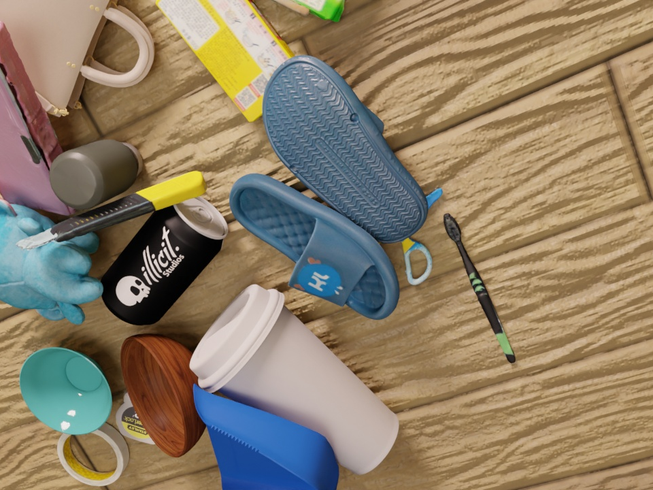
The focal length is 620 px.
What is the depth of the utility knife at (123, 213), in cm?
62.4
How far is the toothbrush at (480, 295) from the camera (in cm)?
66.5
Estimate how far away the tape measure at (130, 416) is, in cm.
79.8
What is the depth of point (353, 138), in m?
0.59
